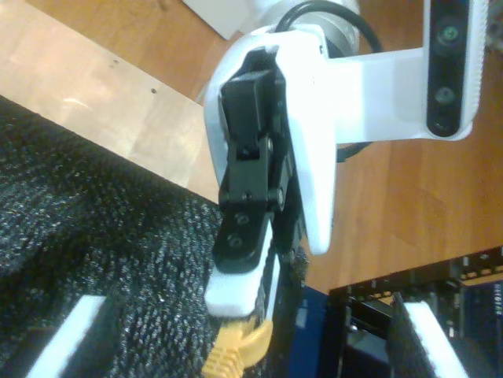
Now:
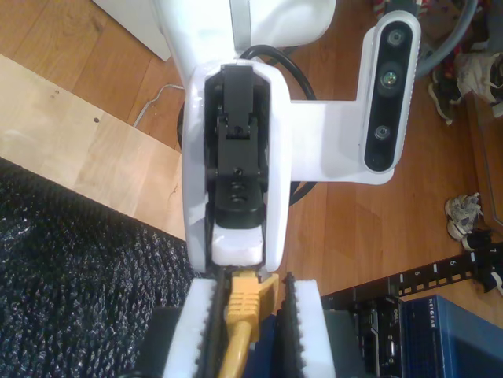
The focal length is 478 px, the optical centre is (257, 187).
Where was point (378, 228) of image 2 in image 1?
[444, 215]
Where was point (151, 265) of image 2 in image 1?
[200, 235]
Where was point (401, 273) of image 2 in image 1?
[465, 256]
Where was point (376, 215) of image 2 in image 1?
[443, 201]
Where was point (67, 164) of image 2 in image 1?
[123, 134]
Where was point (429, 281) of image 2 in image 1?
[496, 265]
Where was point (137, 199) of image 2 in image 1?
[191, 170]
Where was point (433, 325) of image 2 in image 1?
[498, 312]
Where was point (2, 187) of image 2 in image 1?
[55, 151]
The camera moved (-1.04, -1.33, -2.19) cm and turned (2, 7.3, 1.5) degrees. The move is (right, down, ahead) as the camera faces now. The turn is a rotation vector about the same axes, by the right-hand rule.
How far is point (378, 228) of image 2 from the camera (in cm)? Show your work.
Same point in image 1: (444, 215)
Lens distortion: small
Without the rotation = (444, 215) rotated by (-2, -7.3, -1.5) degrees = (378, 226)
Parallax in y = 226 - 228 = -2 px, too small to triangulate
Depth by eye ~ 230.1 cm
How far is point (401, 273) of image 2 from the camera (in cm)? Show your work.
Same point in image 1: (465, 256)
Lens distortion: small
Without the rotation = (465, 256) rotated by (-2, -7.3, -1.5) degrees = (399, 265)
Parallax in y = 265 - 273 = -8 px, too small to triangulate
Depth by eye ~ 57.2 cm
